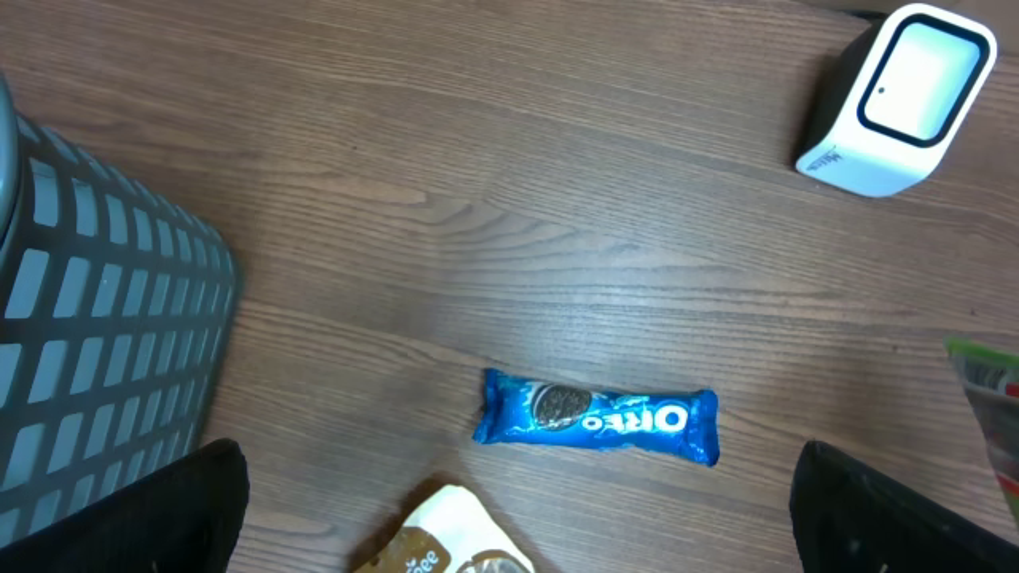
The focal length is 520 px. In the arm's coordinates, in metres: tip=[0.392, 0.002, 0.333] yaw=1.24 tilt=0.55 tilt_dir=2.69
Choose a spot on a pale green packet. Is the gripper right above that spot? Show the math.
Pale green packet: at (984, 366)
Where the gripper would land: (481, 363)
Error right in the image ~ 0.333 m
Error up in the image ~ 0.006 m
Image right, in the arm's axes = (cos(yaw), sin(yaw)) = (cos(1.24), sin(1.24)) = (0.325, 0.946)
Image up, in the arm's axes = (-sin(yaw), cos(yaw)) = (-0.946, 0.325)
Move = error right * image right + error up * image up = 0.333 * (0.325, 0.946) + 0.006 * (-0.946, 0.325) = (0.103, 0.317) m
Goal = tip + move = (0.392, 0.002) + (0.103, 0.317) = (0.495, 0.319) m
Distance to move = sqrt(0.103**2 + 0.317**2) = 0.333 m
Lined up (within 0.02 m)? 0.333 >= 0.02, so no
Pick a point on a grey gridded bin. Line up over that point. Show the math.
Grey gridded bin: at (118, 269)
Where the gripper would land: (481, 363)
Error right in the image ~ -0.173 m
Error up in the image ~ 0.053 m
Image right, in the arm's axes = (cos(yaw), sin(yaw)) = (cos(1.24), sin(1.24)) = (0.325, 0.946)
Image up, in the arm's axes = (-sin(yaw), cos(yaw)) = (-0.946, 0.325)
Move = error right * image right + error up * image up = -0.173 * (0.325, 0.946) + 0.053 * (-0.946, 0.325) = (-0.106, -0.146) m
Goal = tip + move = (0.392, 0.002) + (-0.106, -0.146) = (0.286, -0.144) m
Distance to move = sqrt((-0.106)**2 + (-0.146)**2) = 0.180 m
Lined up before the move (within 0.02 m)? 0.180 >= 0.02, so no
